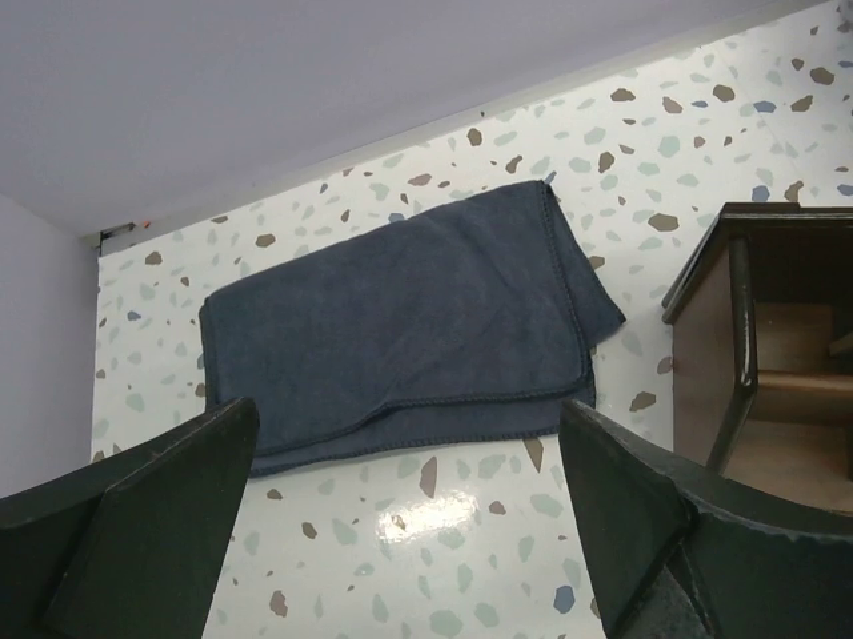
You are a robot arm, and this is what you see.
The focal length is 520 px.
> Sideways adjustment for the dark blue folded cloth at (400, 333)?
0.6 inches left.
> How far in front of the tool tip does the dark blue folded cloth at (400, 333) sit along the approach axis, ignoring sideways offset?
6.8 inches.
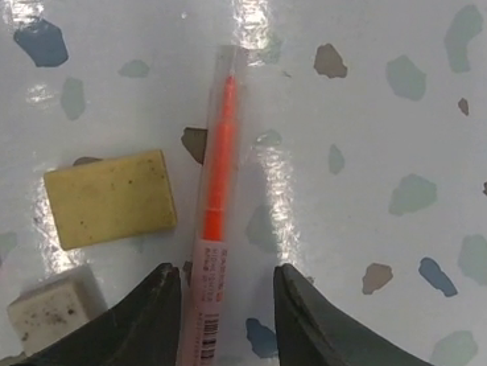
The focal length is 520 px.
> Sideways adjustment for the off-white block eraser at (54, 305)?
1.9 inches left.
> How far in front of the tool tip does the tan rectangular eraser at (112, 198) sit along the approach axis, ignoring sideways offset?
0.4 inches.
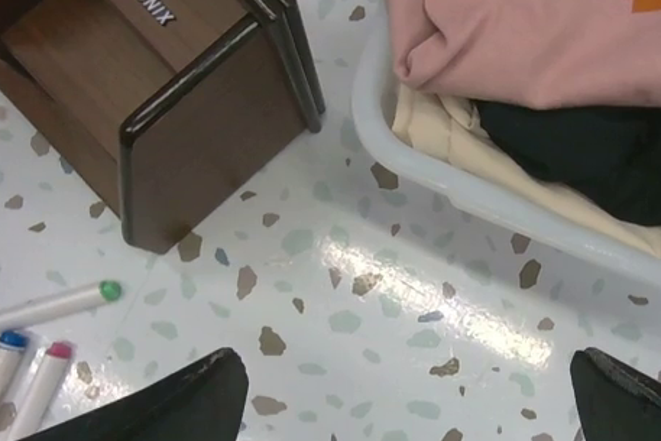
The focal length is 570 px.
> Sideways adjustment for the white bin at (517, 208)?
1.9 inches right.
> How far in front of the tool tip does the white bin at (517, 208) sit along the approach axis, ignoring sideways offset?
4.5 inches.
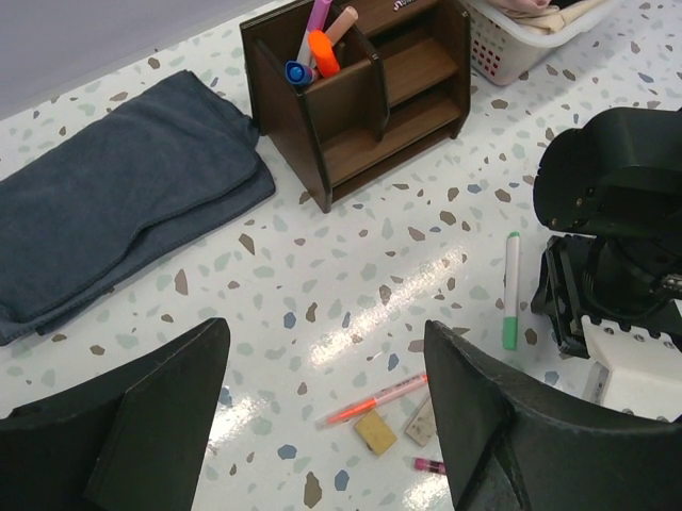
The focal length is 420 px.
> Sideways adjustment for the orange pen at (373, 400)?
1.2 inches right.
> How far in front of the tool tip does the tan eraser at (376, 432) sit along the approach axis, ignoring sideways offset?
1.7 inches.
